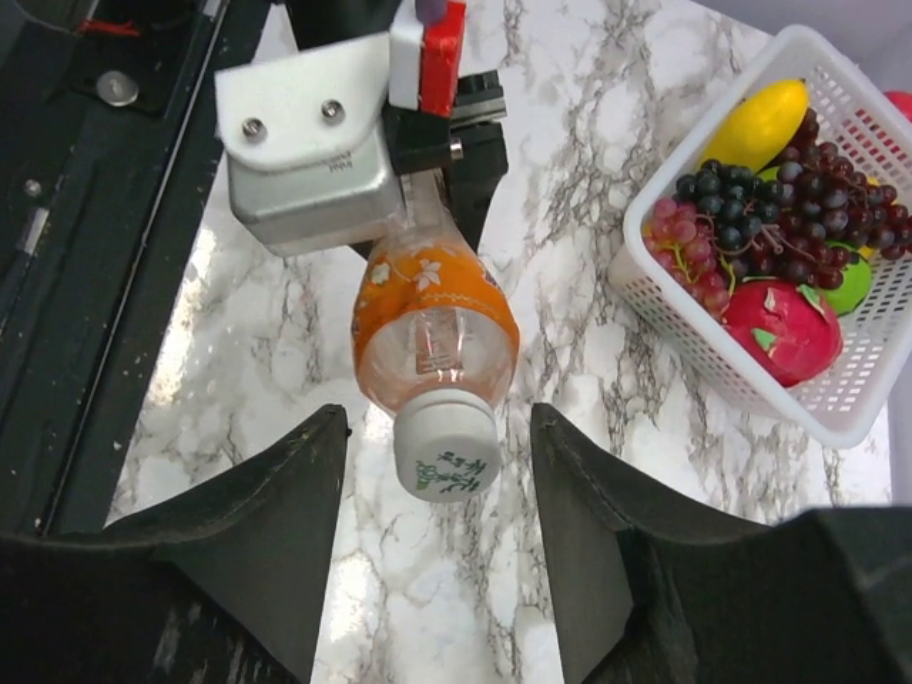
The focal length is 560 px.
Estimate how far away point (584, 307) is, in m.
0.52
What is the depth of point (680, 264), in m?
0.46
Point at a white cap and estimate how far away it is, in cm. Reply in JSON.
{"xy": [445, 431], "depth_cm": 14.4}
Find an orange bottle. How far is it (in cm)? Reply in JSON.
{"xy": [435, 334], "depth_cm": 16.7}
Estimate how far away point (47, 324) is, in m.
0.39
